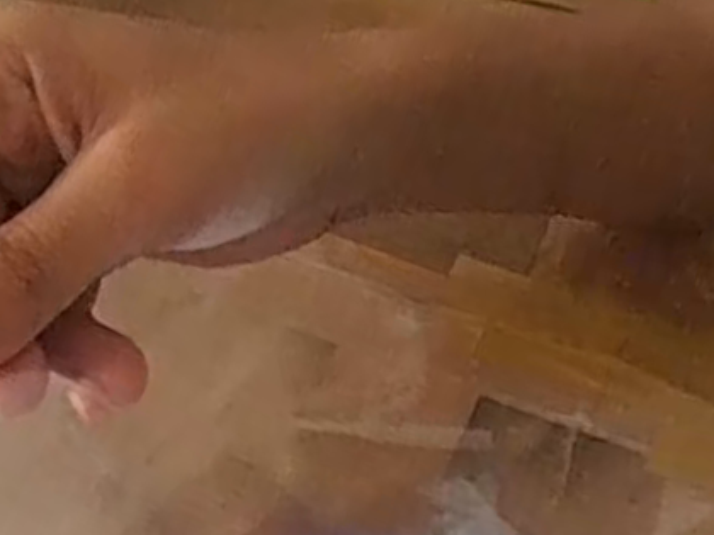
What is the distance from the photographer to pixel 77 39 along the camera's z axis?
0.24 metres

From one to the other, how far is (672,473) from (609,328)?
5.8 centimetres

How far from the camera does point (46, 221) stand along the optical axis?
0.757 feet

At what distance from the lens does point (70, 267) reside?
23.4 cm

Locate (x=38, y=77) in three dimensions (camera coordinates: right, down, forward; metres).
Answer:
(-0.070, -0.042, 0.244)

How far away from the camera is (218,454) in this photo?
0.34 meters

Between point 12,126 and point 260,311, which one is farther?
point 260,311

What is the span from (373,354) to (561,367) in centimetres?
6.2

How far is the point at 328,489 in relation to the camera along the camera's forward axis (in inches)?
13.17

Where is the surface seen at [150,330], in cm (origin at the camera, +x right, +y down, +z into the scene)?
(-6.8, 2.1, 37.3)

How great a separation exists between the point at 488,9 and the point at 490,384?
0.763 feet

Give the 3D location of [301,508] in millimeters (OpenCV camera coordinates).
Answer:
(-16, 70, 330)

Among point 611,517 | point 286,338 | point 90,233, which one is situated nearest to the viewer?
point 90,233

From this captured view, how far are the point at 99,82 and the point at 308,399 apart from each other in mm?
143

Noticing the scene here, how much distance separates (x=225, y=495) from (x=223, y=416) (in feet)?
0.09

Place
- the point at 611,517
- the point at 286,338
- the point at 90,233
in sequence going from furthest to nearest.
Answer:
1. the point at 286,338
2. the point at 611,517
3. the point at 90,233

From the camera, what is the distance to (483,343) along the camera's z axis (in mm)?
373

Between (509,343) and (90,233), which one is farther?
(509,343)

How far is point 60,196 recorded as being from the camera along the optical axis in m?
0.23

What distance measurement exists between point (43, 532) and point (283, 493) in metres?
0.07

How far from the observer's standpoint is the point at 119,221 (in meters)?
0.23

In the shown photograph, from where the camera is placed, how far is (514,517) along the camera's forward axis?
1.086 ft
